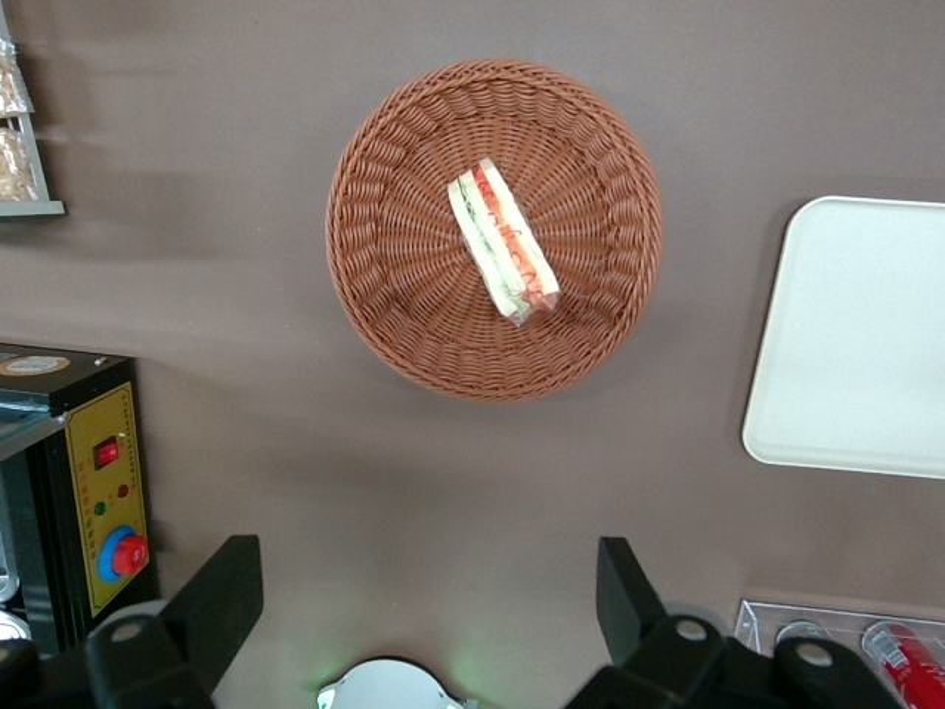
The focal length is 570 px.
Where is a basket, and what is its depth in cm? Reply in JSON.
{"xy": [576, 169], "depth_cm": 51.6}
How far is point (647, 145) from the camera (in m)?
0.516
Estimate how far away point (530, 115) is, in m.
0.504
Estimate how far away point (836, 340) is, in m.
0.549
